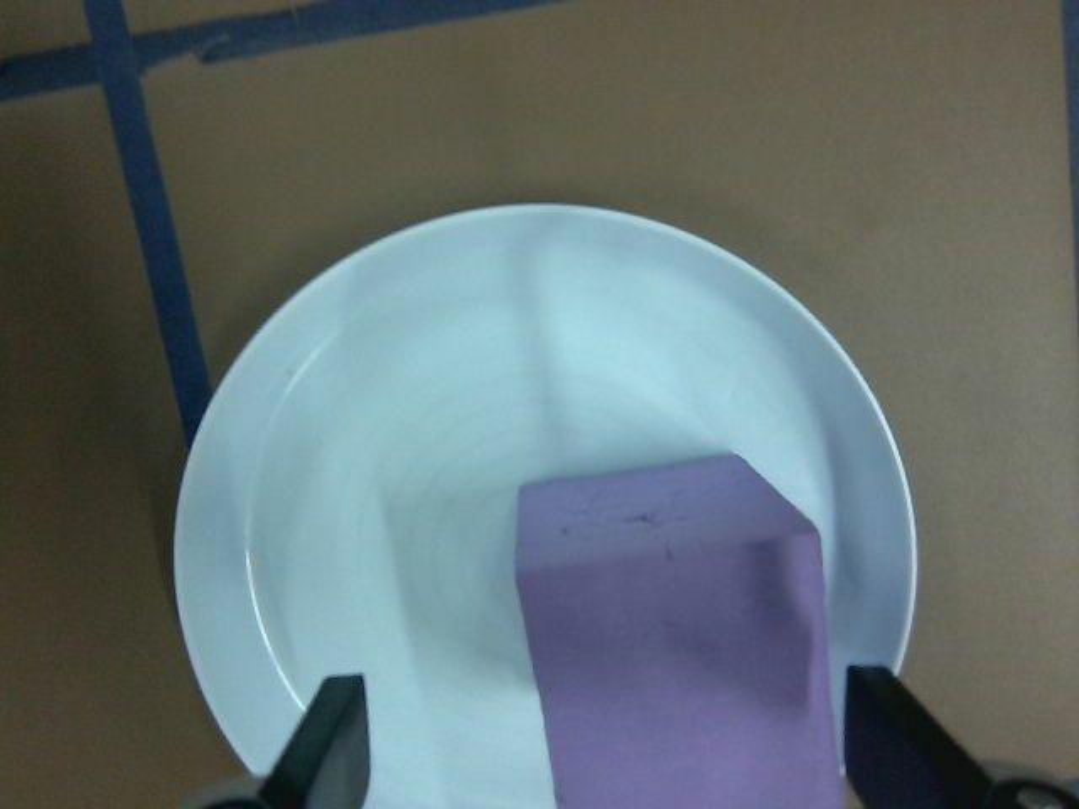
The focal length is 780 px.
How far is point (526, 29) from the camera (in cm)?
19.3
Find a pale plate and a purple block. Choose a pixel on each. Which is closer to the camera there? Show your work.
Pale plate: pixel (496, 349), depth ≈ 20.1 cm
Purple block: pixel (671, 580), depth ≈ 14.8 cm
Depths: 14.8 < 20.1
Closer to the camera: purple block
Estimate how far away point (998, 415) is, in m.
0.206
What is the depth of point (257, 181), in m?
0.201
